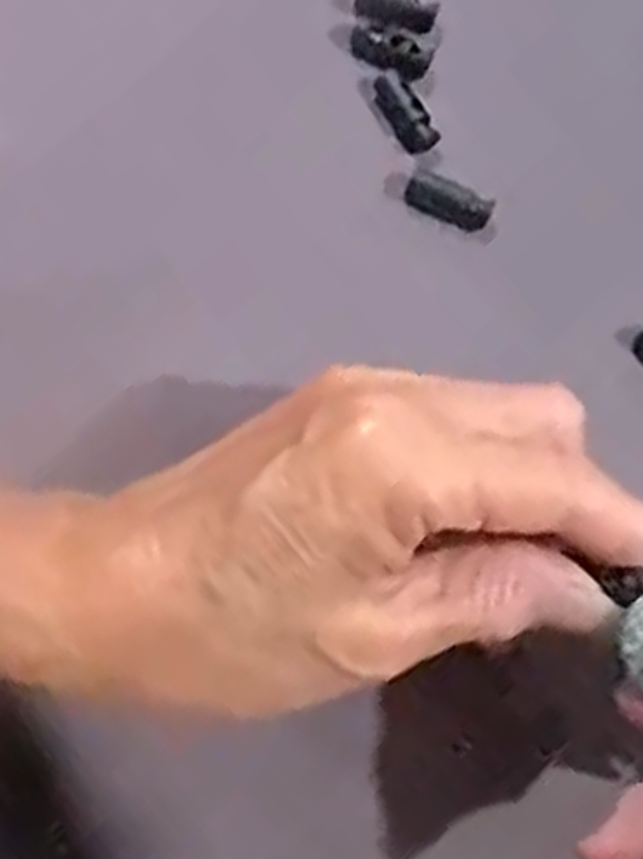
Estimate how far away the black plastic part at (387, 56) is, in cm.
33.5
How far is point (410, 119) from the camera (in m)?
0.33
